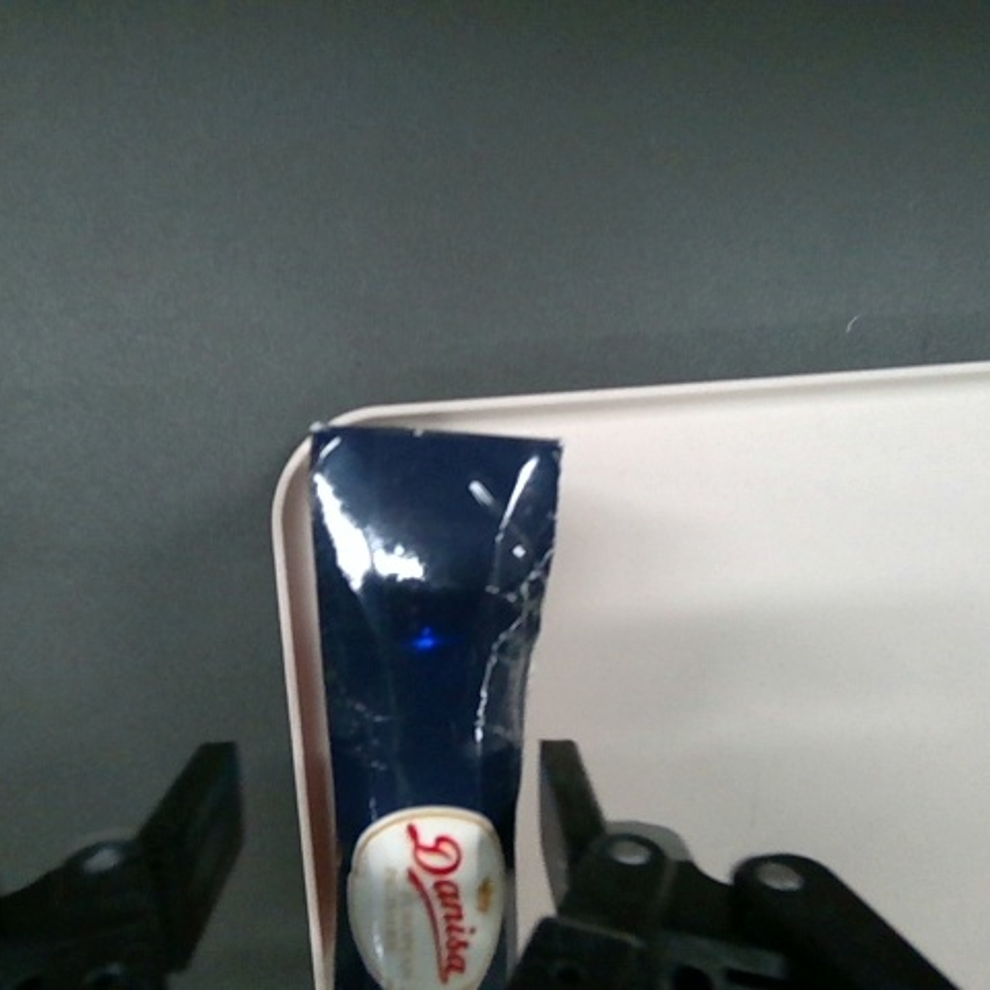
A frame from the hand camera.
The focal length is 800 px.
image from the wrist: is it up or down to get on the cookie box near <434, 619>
Up
